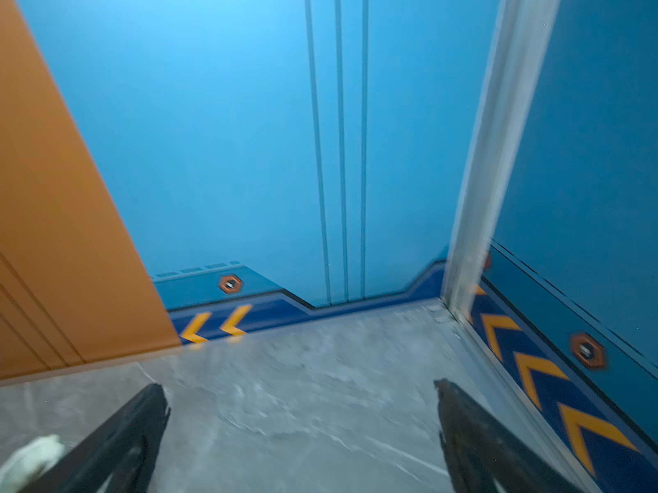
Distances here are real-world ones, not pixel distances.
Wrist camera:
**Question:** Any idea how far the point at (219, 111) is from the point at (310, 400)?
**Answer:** about 17.0 inches

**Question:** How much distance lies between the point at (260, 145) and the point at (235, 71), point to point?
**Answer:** about 3.6 inches

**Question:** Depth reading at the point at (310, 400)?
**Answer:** about 17.9 inches

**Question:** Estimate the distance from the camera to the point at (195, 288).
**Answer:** about 19.6 inches

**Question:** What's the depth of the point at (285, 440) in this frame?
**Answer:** about 16.1 inches

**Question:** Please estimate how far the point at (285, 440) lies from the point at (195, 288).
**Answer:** about 11.2 inches

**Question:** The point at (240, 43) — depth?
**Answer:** about 12.9 inches

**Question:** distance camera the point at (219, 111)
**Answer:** about 14.1 inches

